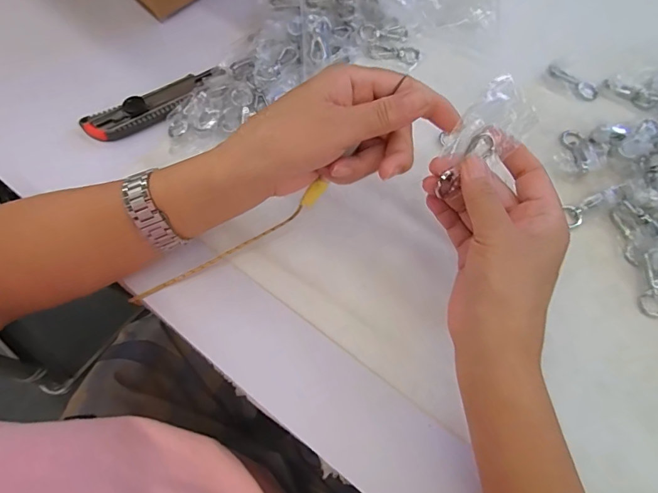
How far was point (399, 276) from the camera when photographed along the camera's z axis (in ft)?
1.166

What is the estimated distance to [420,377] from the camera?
1.065 ft

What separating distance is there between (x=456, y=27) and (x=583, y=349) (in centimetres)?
36.0

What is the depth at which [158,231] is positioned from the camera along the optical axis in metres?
0.310

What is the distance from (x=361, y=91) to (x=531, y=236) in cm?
15.2

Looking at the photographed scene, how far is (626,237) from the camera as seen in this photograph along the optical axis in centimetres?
37.2

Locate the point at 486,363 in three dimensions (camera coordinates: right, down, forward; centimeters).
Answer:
(9.4, 7.0, 24.6)

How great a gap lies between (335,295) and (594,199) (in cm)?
25.6

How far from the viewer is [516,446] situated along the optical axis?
9.34 inches

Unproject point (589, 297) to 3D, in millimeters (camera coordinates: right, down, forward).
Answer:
(226, 44, 357)

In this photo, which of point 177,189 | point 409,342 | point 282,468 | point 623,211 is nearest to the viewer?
point 177,189

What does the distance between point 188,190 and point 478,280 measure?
0.677ft

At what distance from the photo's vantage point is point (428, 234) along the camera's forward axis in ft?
1.223

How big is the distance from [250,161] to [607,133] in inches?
13.62

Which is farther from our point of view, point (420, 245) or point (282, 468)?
point (282, 468)

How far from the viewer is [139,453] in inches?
12.01

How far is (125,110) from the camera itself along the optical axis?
41.8 cm

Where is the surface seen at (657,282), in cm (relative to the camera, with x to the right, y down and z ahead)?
(27.7, 3.0, 34.8)

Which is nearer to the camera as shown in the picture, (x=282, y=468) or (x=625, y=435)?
(x=625, y=435)

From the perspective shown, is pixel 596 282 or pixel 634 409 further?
pixel 596 282

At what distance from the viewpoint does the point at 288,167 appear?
0.293 metres

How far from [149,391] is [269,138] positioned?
1.115 feet

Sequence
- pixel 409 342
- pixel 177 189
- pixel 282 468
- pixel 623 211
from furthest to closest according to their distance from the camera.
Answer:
pixel 282 468, pixel 623 211, pixel 409 342, pixel 177 189
